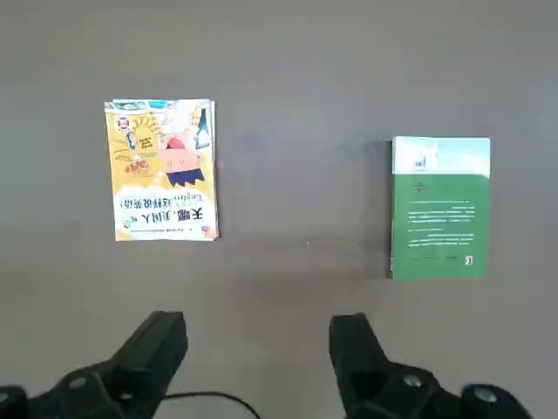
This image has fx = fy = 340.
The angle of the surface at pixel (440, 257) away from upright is 85°.
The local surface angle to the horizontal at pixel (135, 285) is 0°.
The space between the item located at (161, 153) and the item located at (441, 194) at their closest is 29.4 centimetres.
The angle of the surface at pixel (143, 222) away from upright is 88°.
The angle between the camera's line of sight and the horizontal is 84°.
